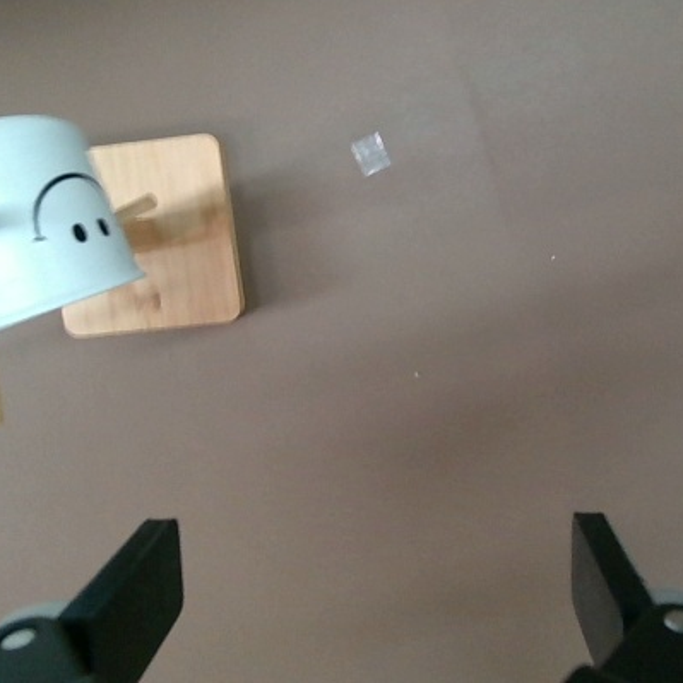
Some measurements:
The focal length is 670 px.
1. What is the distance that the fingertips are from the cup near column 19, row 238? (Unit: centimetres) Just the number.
21.8
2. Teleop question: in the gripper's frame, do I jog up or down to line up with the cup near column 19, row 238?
up
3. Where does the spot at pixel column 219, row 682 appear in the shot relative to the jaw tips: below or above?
below
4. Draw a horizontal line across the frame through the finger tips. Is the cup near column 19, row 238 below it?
no
